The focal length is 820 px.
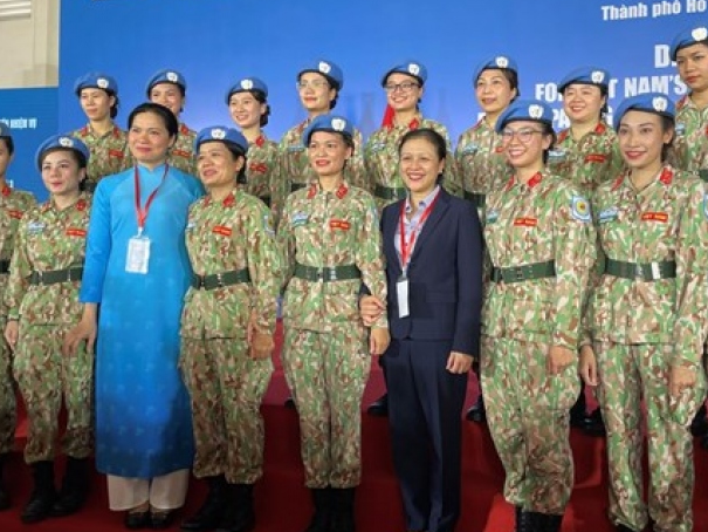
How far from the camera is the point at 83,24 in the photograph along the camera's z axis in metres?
7.77

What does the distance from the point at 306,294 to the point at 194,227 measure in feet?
1.89

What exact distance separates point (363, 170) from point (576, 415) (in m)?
1.65

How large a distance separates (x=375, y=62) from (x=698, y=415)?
168 inches

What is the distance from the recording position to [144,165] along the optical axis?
3652 mm

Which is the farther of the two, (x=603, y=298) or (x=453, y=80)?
(x=453, y=80)

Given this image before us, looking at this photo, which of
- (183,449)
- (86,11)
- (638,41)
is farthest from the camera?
(86,11)

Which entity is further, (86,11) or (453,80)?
(86,11)

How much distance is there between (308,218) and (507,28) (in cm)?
367

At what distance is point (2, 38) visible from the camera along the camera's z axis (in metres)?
9.22

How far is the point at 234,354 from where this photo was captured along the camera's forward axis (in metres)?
3.37

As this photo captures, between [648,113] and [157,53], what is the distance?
5.53 metres

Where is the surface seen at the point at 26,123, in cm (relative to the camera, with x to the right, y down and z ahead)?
(-313, -136, 792)

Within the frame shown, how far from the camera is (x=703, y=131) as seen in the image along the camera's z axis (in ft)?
11.2

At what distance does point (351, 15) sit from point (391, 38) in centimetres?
42

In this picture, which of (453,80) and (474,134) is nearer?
(474,134)

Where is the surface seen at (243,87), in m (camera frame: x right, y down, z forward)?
(-0.63, -1.02, 4.73)

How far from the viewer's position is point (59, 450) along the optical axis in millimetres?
3804

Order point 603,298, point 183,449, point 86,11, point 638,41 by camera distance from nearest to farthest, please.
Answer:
point 603,298, point 183,449, point 638,41, point 86,11

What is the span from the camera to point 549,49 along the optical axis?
623 centimetres

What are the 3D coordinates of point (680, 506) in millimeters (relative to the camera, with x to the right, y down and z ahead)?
(1084, 798, 2700)

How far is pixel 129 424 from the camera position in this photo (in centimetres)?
346

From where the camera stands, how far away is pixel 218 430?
11.3ft
